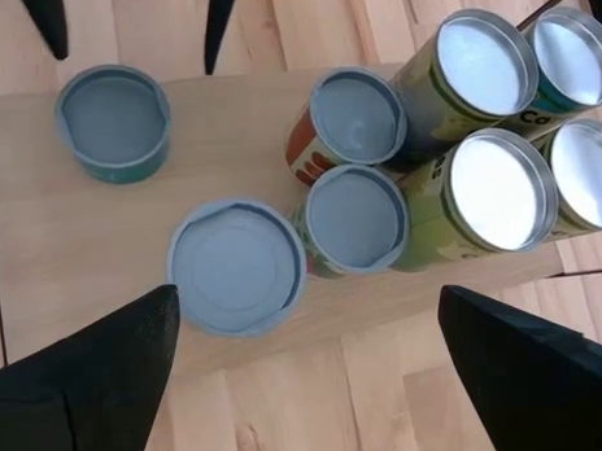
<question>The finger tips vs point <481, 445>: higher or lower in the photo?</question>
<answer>Higher</answer>
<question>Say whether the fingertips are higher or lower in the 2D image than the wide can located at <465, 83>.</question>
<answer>Lower</answer>
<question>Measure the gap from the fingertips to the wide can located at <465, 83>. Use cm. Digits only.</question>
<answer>18.3</answer>
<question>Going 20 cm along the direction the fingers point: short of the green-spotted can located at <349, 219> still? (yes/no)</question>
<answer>No</answer>
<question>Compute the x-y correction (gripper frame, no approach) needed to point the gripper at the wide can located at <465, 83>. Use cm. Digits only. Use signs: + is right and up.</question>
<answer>(9.4, 5.0)</answer>
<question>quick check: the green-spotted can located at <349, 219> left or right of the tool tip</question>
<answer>right</answer>
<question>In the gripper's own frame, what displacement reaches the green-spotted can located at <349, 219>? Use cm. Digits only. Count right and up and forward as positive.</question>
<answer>(3.2, -2.5, 13.4)</answer>
